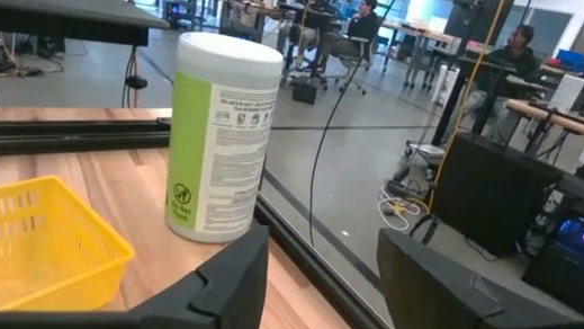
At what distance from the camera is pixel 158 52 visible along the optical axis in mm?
4351

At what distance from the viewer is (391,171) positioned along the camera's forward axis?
2.927 metres

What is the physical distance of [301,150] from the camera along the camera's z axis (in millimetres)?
2928

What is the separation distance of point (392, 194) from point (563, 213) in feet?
3.244

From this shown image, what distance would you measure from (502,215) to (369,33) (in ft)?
9.549

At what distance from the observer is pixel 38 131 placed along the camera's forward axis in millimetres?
533

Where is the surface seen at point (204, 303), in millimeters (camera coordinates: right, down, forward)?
(-15, 24, 61)

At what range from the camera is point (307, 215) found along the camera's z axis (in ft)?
6.838

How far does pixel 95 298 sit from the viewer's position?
0.291m

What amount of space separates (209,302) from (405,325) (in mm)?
48

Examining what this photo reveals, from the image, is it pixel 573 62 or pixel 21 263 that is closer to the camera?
pixel 21 263

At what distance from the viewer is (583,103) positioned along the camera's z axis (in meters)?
2.259

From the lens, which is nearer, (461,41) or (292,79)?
(461,41)

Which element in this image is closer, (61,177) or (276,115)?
(61,177)

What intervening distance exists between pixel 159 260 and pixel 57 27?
0.628 meters

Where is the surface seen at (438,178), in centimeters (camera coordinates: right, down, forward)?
(91.9, 8.9, 227.8)

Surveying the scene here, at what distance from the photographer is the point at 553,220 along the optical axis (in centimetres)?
211.8
